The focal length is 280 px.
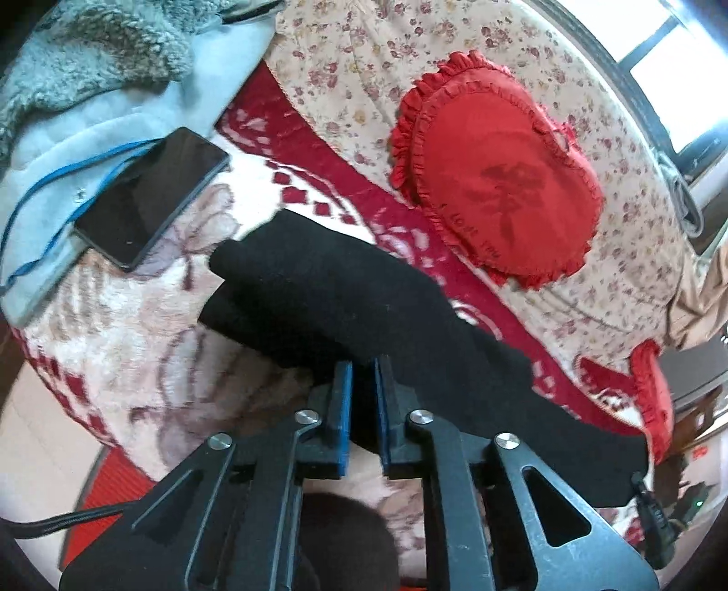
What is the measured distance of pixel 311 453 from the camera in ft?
0.227

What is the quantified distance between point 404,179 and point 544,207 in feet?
0.781

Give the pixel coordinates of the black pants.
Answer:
(345, 290)

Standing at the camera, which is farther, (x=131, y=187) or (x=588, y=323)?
(x=588, y=323)

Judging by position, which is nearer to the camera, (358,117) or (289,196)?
(289,196)

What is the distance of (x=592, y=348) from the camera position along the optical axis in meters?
0.556

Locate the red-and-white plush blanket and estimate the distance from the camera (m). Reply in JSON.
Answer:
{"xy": [136, 327], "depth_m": 0.144}

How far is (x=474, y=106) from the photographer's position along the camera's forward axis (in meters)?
0.312

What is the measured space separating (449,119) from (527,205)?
0.175 metres

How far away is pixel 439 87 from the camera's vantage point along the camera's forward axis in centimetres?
33.7

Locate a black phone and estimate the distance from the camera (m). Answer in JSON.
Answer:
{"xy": [152, 196], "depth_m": 0.174}

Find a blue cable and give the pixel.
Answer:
[79,164]

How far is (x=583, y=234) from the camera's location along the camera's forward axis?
372mm

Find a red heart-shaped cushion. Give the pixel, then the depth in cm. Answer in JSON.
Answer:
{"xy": [497, 182], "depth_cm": 35.5}

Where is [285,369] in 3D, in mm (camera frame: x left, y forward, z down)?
(50, 177, 47)

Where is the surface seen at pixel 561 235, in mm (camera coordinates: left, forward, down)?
(-341, 379, -106)

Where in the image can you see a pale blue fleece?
[59,135]

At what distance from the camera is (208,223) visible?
19.6 cm

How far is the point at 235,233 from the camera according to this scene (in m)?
0.206

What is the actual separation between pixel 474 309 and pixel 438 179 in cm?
20.5

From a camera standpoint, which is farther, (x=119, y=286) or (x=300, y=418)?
(x=119, y=286)

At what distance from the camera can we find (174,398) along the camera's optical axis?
0.144 meters

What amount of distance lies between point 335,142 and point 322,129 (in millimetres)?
33
